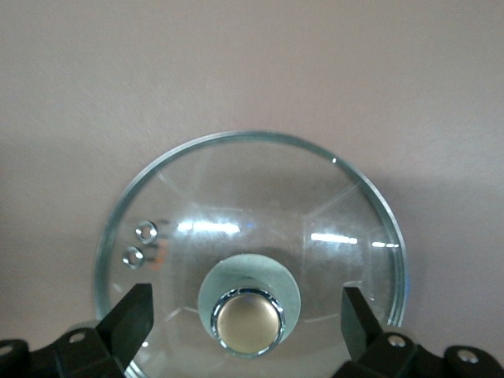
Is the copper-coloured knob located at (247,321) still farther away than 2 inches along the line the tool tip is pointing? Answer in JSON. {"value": false}
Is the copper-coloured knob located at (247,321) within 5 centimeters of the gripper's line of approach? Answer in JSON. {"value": true}
